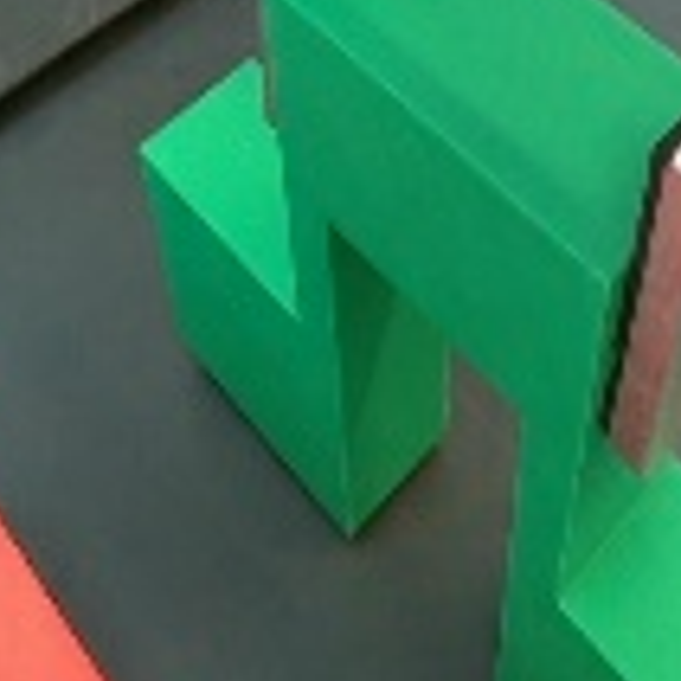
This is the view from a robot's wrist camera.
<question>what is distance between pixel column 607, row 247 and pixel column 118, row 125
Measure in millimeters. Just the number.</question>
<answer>196</answer>
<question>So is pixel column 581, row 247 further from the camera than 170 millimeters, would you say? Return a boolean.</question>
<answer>false</answer>
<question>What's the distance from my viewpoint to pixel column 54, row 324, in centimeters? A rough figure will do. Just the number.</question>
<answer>26</answer>
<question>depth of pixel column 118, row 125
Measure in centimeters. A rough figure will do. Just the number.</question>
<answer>29</answer>
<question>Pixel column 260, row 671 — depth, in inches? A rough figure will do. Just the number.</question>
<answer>8</answer>
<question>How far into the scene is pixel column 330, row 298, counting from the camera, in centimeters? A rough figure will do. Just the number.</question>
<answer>19</answer>
